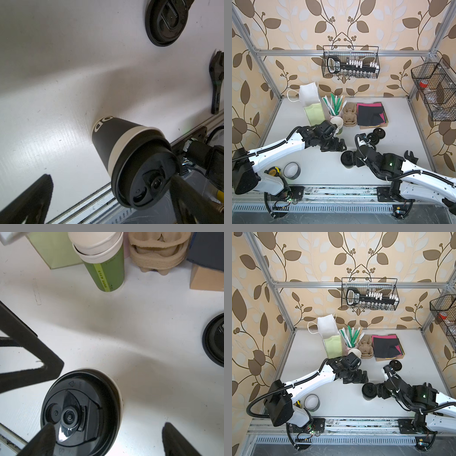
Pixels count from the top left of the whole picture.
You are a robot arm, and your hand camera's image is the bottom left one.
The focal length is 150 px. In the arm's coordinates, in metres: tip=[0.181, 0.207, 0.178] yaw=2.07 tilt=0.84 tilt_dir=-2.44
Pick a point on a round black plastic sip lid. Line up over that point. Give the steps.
Round black plastic sip lid: pixel (79, 417)
Going straight down, the gripper lands at: (119, 422)
Offset right in the image ~ -0.035 m
Offset up in the image ~ 0.004 m
Image right, in the arm's axes = (cos(yaw), sin(yaw)) = (cos(2.07), sin(2.07)) = (-0.479, 0.878)
Image up, in the arm's axes = (-sin(yaw), cos(yaw)) = (-0.878, -0.479)
Move = offset right * image right + offset up * image up = -0.035 * (-0.479, 0.878) + 0.004 * (-0.878, -0.479) = (0.013, -0.033) m
Target = tip + move = (0.181, 0.207) + (0.013, -0.033) = (0.194, 0.174) m
Distance to move = sqrt(0.013**2 + (-0.033)**2) = 0.035 m
Lined up already (within 0.02 m)? 0.035 >= 0.02, so no
